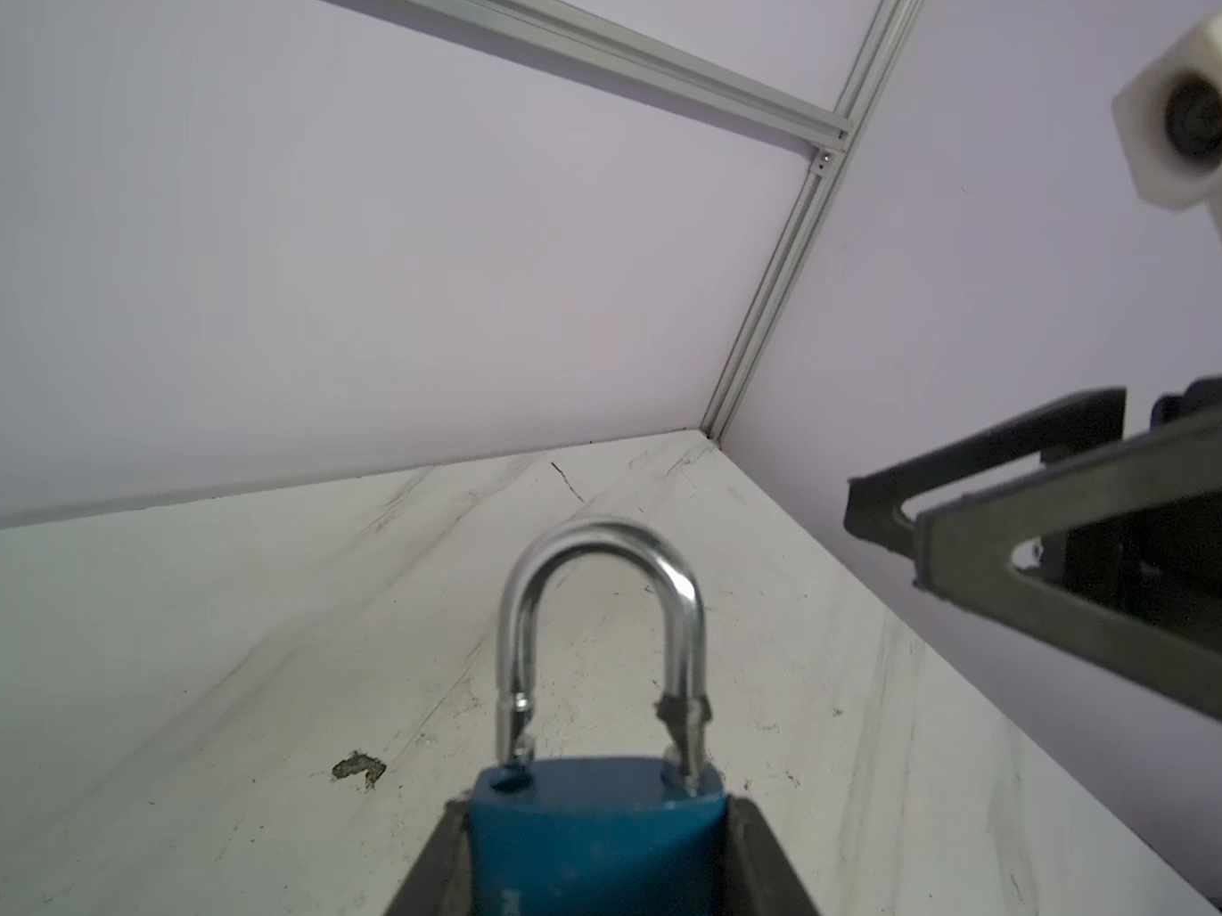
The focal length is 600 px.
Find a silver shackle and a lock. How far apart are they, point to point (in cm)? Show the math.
Silver shackle: pixel (544, 555), depth ≈ 9.1 cm
Lock: pixel (597, 837), depth ≈ 8.3 cm
Difference across the image ≈ 3.6 cm
Depth difference = 9.1 - 8.3 = 0.8 cm
Total distance = sqrt(difference across the image^2 + depth difference^2) = sqrt(3.6^2 + 0.8^2) = 3.7 cm
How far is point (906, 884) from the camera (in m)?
0.44
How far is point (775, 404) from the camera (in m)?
0.86
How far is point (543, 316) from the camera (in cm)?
64.3
